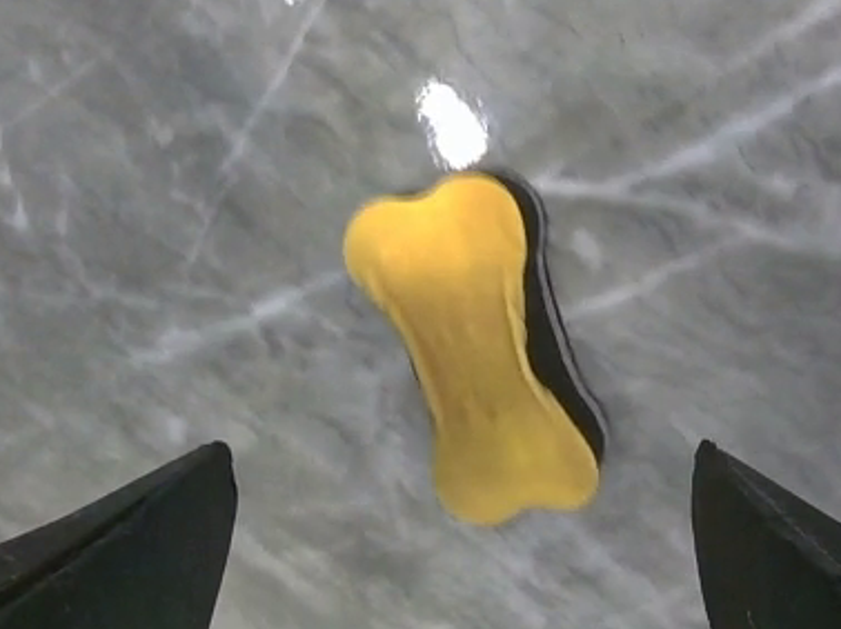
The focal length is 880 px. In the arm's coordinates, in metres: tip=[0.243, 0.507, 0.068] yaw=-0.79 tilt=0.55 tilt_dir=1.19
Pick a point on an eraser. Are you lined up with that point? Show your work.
Eraser: at (468, 345)
Spot straight below the gripper: (503, 389)
Offset right in the picture ≈ -0.008 m
Offset up in the picture ≈ 0.009 m
Picture right, in the arm's axes = (cos(yaw), sin(yaw)) = (cos(-0.79), sin(-0.79)) = (0.704, -0.710)
Picture up, in the arm's axes = (-sin(yaw), cos(yaw)) = (0.710, 0.704)
Move = offset right × picture right + offset up × picture up = -0.008 × (0.704, -0.710) + 0.009 × (0.710, 0.704) = (0.001, 0.012) m
Target = tip + move = (0.243, 0.507) + (0.001, 0.012) = (0.244, 0.519) m
Distance to move = √(0.001² + 0.012²) = 0.012 m
Lined up (within 0.02 m)? 0.012 < 0.02, so yes
